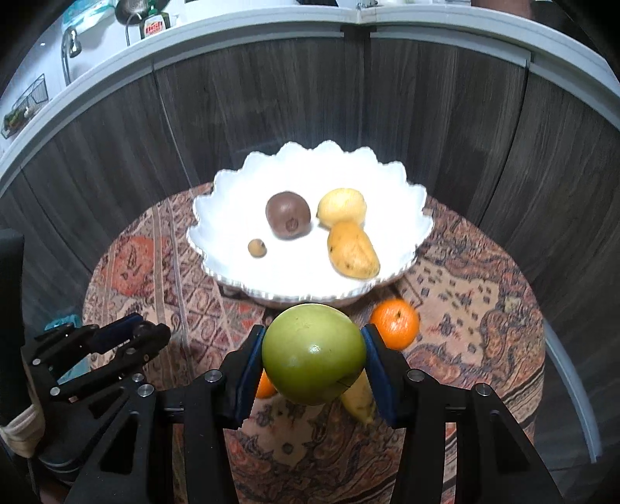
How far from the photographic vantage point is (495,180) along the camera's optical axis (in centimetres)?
27.1

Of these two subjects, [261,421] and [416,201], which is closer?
[261,421]

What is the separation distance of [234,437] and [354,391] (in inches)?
4.54

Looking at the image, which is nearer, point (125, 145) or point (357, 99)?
point (125, 145)

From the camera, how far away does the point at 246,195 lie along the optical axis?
0.333 metres

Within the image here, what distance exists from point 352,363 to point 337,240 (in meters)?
0.178

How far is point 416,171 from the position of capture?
1.420 ft

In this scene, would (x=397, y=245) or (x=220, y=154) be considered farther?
(x=220, y=154)

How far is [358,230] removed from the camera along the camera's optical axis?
0.256 meters

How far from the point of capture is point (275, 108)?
16.87 inches

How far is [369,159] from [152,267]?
361mm

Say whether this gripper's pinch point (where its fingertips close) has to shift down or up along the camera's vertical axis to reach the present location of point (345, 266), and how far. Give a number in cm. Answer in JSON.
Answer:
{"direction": "up", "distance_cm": 3.6}

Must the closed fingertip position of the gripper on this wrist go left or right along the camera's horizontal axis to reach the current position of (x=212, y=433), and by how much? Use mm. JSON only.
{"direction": "left", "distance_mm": 28}

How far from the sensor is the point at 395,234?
0.900ft

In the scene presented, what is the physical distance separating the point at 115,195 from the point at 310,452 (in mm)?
591

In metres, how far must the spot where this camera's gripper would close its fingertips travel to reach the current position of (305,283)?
0.134

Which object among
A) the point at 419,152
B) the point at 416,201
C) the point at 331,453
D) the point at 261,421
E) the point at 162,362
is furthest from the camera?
the point at 419,152

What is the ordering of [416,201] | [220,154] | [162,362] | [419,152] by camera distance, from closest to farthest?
[162,362] → [416,201] → [419,152] → [220,154]

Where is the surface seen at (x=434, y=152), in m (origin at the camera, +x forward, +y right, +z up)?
(0.365, 0.222, 0.210)

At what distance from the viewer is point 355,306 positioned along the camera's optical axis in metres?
0.246

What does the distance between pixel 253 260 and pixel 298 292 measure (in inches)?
2.93

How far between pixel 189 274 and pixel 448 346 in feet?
1.046

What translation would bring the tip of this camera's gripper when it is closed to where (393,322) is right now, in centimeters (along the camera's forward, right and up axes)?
(6.6, 6.8, -1.2)

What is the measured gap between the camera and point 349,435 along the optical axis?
166 mm

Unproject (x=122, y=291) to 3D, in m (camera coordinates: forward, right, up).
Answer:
(0.267, -0.280, -0.037)

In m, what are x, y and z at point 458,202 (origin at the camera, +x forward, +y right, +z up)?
(0.364, 0.261, 0.116)

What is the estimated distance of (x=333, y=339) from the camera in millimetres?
90
